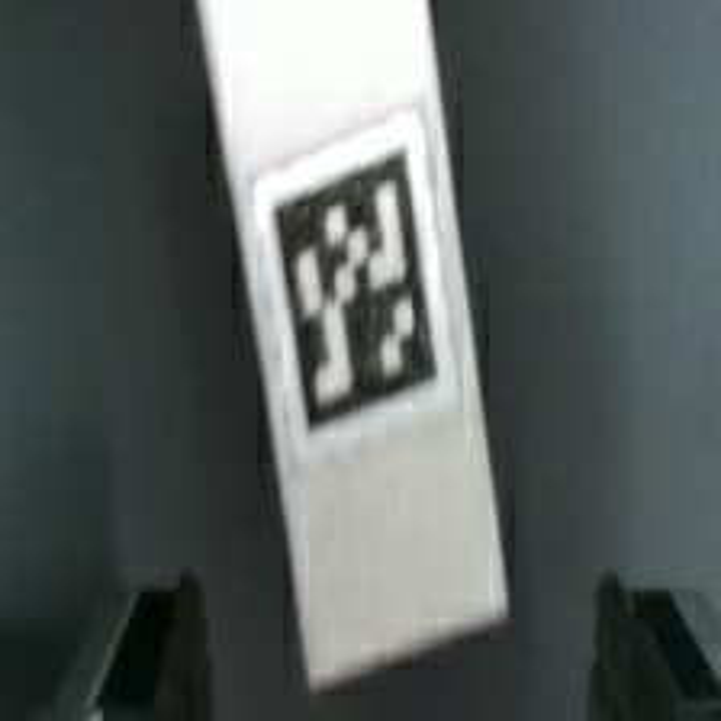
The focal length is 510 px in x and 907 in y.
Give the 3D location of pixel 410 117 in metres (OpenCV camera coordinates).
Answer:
(0.006, -0.019, 0.070)

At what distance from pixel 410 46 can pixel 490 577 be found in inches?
1.71

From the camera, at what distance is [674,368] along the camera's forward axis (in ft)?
0.327

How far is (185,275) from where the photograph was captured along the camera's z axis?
0.102 m

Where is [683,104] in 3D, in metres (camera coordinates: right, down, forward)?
(0.061, -0.027, 0.097)

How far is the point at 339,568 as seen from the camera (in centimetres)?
7.4

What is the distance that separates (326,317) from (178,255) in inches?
1.72

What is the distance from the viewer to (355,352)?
73 millimetres

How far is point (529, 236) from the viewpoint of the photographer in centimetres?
9.9

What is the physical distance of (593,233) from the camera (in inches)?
3.89

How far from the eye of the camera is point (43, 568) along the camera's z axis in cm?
10.6

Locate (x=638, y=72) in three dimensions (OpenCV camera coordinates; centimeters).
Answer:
(5.2, -3.0, 9.7)

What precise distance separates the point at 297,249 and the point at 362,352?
12 mm

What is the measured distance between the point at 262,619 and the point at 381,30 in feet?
0.228

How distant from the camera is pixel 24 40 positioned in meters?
0.101

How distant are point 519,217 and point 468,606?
1.83 inches

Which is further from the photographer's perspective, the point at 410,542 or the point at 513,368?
the point at 513,368

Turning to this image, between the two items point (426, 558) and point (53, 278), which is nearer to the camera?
point (426, 558)

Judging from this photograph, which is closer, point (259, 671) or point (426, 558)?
point (426, 558)

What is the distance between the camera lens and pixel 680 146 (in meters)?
0.097

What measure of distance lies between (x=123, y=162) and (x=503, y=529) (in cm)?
8.6
